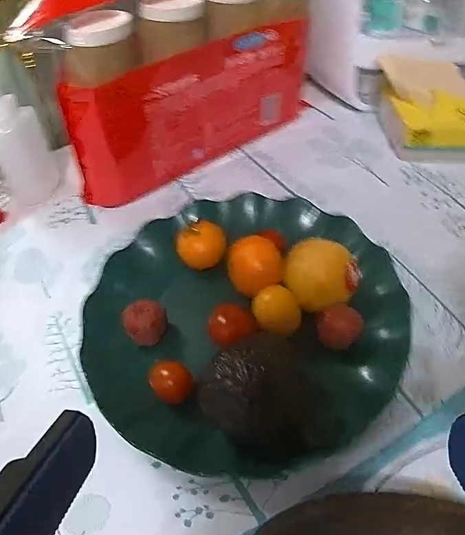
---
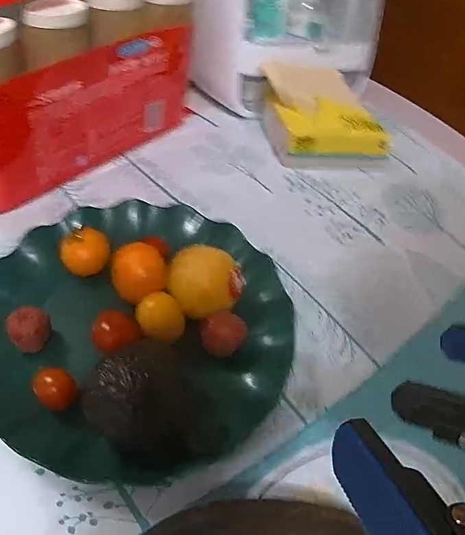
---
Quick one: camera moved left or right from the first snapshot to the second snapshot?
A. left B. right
B. right
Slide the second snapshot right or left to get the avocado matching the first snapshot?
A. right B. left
A. right
